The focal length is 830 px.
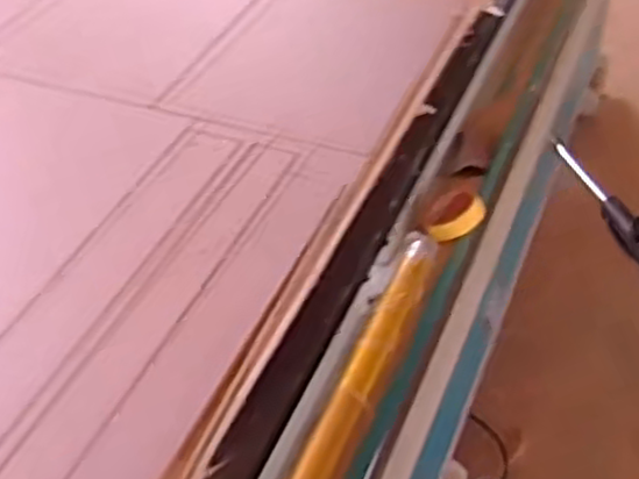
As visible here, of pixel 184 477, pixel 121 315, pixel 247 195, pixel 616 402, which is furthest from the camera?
pixel 616 402

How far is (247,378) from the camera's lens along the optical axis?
91.1cm

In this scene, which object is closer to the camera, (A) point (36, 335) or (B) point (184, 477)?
(B) point (184, 477)

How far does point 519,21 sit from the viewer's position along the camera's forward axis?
1678 mm

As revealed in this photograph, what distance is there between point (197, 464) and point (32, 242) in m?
0.39

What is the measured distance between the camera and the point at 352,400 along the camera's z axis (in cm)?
88.7

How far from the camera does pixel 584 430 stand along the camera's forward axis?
69.30 inches

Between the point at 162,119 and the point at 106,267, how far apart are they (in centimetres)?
24.8

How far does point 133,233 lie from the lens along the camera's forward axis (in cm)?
107.4

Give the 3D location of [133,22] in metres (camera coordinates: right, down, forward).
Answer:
(-0.368, -0.444, 1.821)

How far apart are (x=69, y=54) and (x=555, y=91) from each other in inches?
40.74

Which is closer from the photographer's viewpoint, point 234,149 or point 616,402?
point 234,149

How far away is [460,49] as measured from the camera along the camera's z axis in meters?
1.42

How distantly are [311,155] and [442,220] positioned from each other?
25.9 cm

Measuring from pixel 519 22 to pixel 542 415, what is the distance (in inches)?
33.84

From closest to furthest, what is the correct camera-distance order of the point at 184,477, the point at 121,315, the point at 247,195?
the point at 184,477
the point at 121,315
the point at 247,195

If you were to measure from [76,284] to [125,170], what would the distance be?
0.536 ft

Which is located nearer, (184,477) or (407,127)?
(184,477)

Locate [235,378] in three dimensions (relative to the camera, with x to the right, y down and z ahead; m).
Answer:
(-0.086, 0.150, 0.911)

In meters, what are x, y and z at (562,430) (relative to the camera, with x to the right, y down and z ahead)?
(0.550, 0.435, 1.796)

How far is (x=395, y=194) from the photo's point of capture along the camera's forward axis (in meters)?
1.15

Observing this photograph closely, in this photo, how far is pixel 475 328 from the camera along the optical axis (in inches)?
61.65

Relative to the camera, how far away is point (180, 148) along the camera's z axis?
1.16 metres
